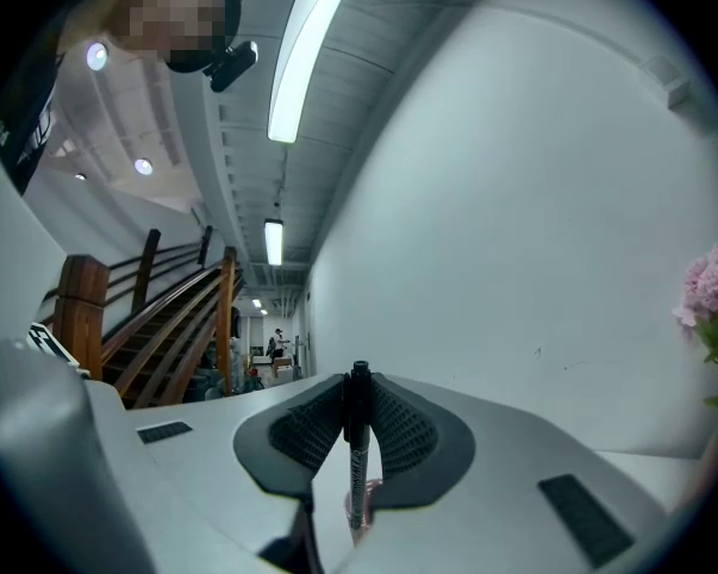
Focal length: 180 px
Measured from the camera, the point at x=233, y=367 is 2.571m away.
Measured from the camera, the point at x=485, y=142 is 0.378m away.
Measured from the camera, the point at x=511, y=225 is 0.349m away.
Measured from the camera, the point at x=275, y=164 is 1.547m away.
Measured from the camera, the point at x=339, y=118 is 1.165m away.
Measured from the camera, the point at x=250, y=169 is 1.533m away.
